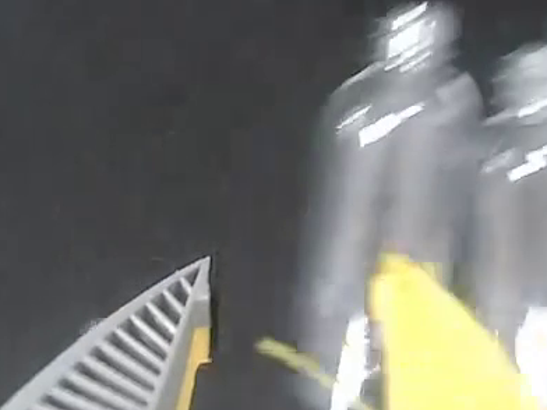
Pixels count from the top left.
Prompt: what is distance of the spot at pixel (x=183, y=391) to the camera
(in inches) Reply in plain English.
Response: 4.3 inches.

Prompt: Check whether the distance from the camera to the spot at pixel (x=355, y=377) is below 10 inches.
Response: yes

Prompt: Tell me how far into the scene the spot at pixel (x=208, y=175) sits, measured from the camera. (in inches) Reply in plain English.
Response: Estimated at 8.5 inches.

Prompt: Please report the distance between the lens and the spot at pixel (x=71, y=306). (in inches) Reply in plain English.
Response: Close to 9.1 inches.

